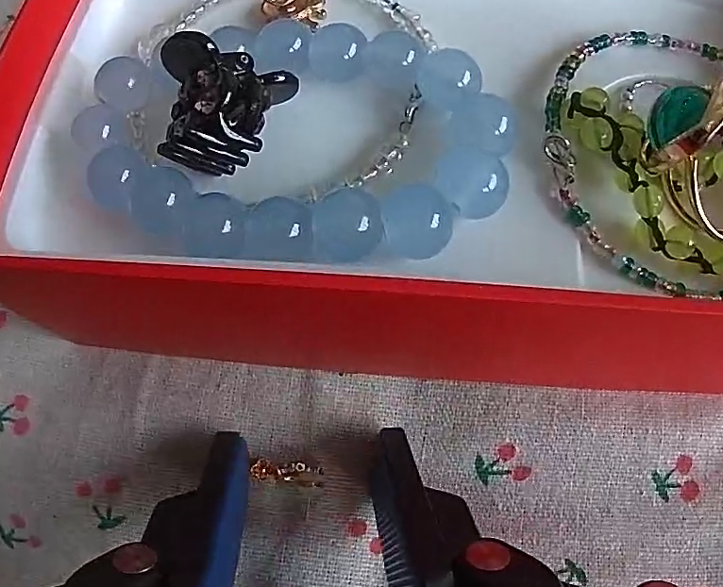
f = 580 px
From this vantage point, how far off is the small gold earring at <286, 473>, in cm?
approximately 11.1 cm
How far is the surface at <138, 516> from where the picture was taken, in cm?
approximately 10.7 cm
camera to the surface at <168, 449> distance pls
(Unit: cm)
approximately 11.3 cm
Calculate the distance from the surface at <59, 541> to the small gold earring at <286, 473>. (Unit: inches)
approximately 2.1 in
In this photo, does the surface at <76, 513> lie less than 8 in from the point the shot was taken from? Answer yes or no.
yes
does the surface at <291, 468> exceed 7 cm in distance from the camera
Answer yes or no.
yes
